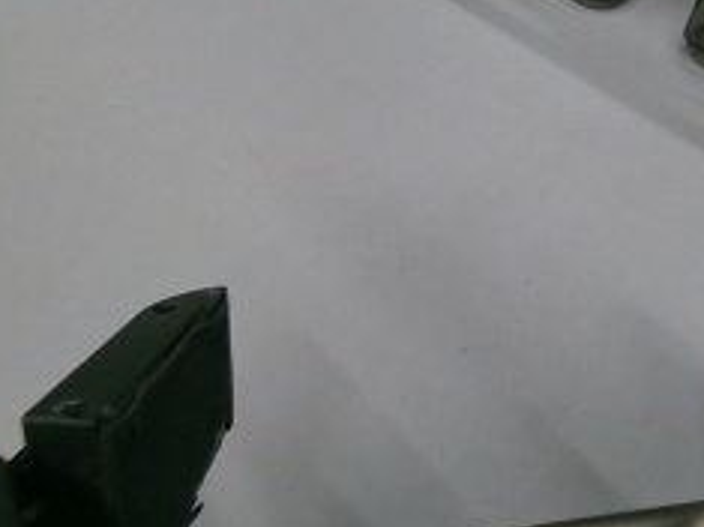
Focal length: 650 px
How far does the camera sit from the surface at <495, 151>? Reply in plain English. From the viewpoint of this photo, the surface at <495, 151> is 17.0 centimetres away.
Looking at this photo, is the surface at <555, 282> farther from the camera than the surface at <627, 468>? yes
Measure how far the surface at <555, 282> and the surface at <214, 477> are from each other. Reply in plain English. The actual distance between the surface at <555, 282> and the surface at <214, 477> is close to 8.2 centimetres.
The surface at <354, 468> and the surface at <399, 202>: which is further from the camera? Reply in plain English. Between the surface at <354, 468> and the surface at <399, 202>, the object deeper in the scene is the surface at <399, 202>.
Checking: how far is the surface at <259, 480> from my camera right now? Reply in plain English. The surface at <259, 480> is at a depth of 12.2 centimetres.
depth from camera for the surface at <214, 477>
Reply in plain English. The camera is separated from the surface at <214, 477> by 12.3 centimetres.
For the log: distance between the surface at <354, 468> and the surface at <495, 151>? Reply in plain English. The estimated distance from the surface at <495, 151> to the surface at <354, 468> is 9.2 centimetres.
